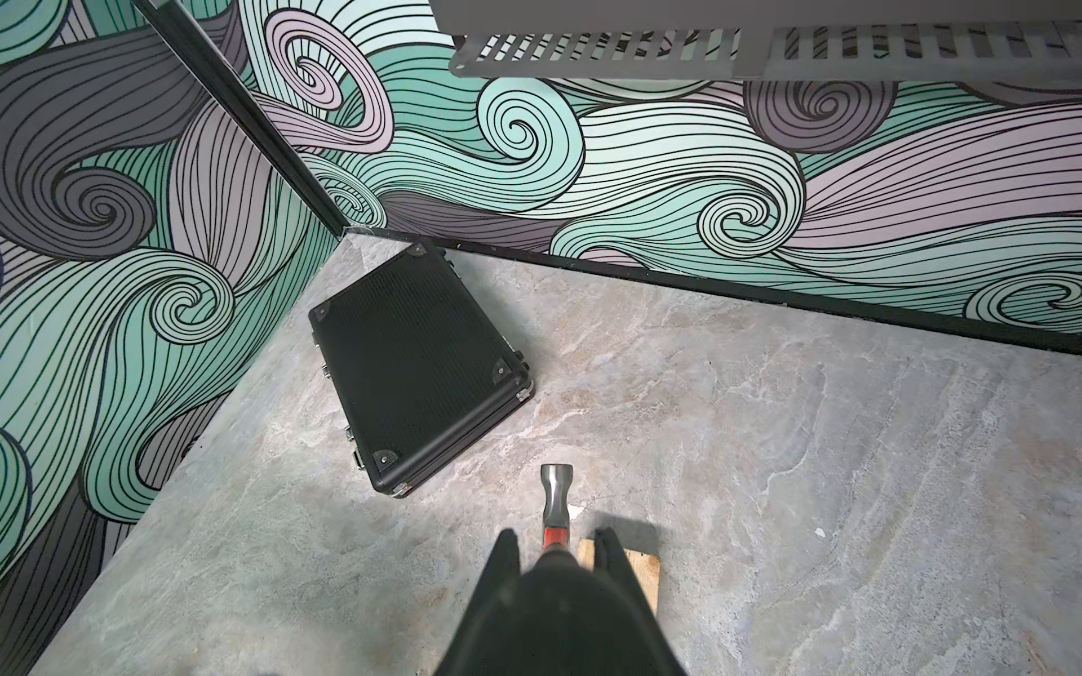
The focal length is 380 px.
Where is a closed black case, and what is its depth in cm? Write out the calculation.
Location: (418, 363)
Endpoints: (343, 411), (487, 317)
Size in the image = sqrt((487 - 343)^2 + (411 - 317)^2) = 172 px
Physical size ≈ 20.7 cm
Depth = focal length * physical size / size in the image = 380 * 20.7 / 172 = 45.7 cm
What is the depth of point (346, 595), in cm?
42.1
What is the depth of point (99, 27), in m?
0.450
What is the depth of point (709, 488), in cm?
41.7
